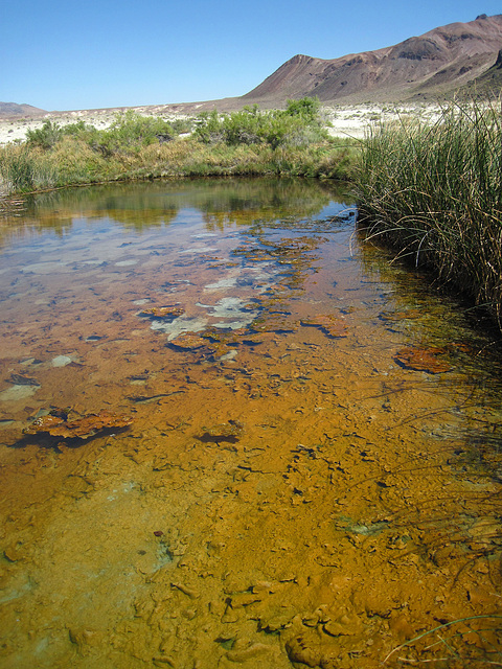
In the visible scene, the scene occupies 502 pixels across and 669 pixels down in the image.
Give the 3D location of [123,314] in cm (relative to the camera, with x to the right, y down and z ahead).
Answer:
(-108, -17, 375)

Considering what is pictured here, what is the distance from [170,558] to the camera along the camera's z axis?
1479mm

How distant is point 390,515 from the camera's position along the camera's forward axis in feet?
5.09

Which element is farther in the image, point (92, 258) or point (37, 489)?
point (92, 258)

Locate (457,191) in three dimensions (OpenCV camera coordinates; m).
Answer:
(1.60, -1.11, 3.43)

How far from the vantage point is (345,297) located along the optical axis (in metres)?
3.87

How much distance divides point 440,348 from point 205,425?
1604 millimetres

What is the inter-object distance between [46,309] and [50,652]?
127 inches

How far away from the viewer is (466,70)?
4616cm

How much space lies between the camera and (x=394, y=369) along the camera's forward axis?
2.56 metres

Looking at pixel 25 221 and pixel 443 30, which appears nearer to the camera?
pixel 25 221

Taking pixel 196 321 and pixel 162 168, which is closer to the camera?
pixel 196 321

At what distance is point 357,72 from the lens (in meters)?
68.6

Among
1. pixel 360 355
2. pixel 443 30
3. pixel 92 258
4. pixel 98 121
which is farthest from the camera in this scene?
pixel 443 30

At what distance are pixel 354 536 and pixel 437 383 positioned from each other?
1.21m

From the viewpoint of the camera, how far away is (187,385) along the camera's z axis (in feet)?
8.41

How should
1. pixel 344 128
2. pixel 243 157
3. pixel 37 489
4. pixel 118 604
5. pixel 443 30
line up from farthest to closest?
1. pixel 443 30
2. pixel 344 128
3. pixel 243 157
4. pixel 37 489
5. pixel 118 604

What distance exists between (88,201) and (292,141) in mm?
8309

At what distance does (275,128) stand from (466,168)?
1518 cm

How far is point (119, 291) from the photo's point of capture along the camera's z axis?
438 cm

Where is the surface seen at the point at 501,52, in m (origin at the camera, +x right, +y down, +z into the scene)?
(19.21, -21.62, 33.84)

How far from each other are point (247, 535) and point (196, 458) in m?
0.49

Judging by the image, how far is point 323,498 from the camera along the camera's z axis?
1.67 m
